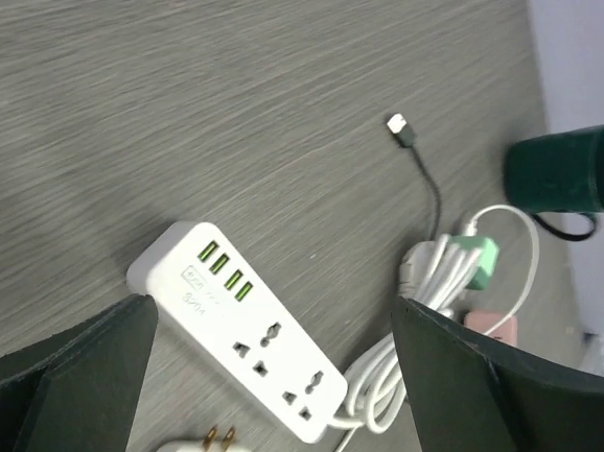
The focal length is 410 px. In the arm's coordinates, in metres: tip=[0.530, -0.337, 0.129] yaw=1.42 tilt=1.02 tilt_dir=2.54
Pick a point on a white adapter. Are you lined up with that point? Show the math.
White adapter: at (208, 292)
Where the gripper would land if lowered vertically: (190, 288)
Gap right in the image ≈ 0.010 m
Gap up in the image ≈ -0.002 m
Image right, in the arm's axes = (cos(yaw), sin(yaw)) = (cos(1.42), sin(1.42)) = (0.150, 0.989)
Image up, in the arm's axes = (-sin(yaw), cos(yaw)) = (-0.989, 0.150)
Move = gap right · image right + gap up · image up = 0.010 · (0.150, 0.989) + (-0.002) · (-0.989, 0.150) = (0.003, 0.010) m
Goal = tip + move = (0.530, -0.337) + (0.003, 0.010) = (0.533, -0.327) m
Distance to move = √(0.003² + 0.010²) = 0.010 m
Lined up (within 0.02 m)? 0.010 < 0.02, so yes
